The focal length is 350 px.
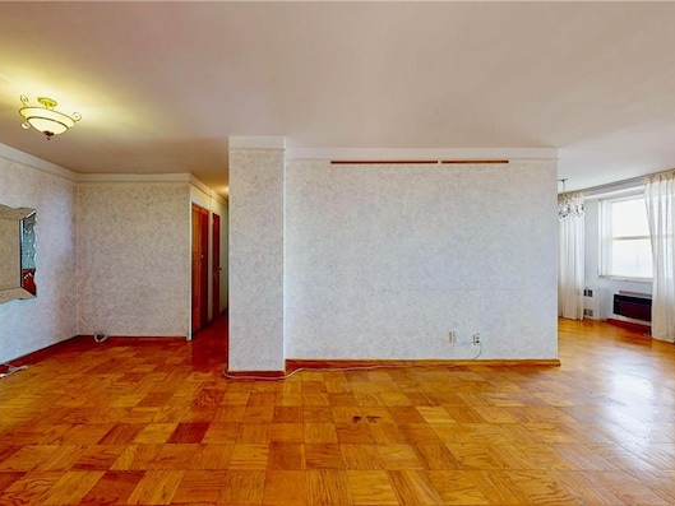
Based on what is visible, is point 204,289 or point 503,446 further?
point 204,289

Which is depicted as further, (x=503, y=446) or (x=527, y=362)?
(x=527, y=362)

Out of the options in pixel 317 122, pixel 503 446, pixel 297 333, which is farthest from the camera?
pixel 297 333

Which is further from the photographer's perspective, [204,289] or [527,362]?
[204,289]

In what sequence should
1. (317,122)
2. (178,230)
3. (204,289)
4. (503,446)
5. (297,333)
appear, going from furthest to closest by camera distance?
(204,289)
(178,230)
(297,333)
(317,122)
(503,446)

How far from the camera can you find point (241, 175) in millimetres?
3680

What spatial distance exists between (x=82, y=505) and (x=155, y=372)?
214cm

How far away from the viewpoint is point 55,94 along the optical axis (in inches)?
105

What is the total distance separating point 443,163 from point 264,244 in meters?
2.30

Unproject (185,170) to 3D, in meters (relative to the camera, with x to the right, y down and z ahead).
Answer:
(-2.22, -1.21, 5.12)

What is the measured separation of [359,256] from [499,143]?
2034 mm

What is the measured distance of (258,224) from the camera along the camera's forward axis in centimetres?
369

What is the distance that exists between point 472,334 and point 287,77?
11.2 feet

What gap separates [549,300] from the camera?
13.6 feet

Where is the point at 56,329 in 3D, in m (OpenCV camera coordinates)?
(-3.87, 1.06, 4.82)

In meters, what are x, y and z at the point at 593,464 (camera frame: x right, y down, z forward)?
(1.59, 1.31, 2.17)

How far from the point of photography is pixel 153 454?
2.28 metres

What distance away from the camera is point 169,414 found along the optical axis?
9.33ft

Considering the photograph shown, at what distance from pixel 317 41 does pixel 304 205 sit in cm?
218

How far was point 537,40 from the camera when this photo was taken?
6.68 feet

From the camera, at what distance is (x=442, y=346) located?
415 centimetres

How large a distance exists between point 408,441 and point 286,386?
4.71ft

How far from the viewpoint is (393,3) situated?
1746 mm
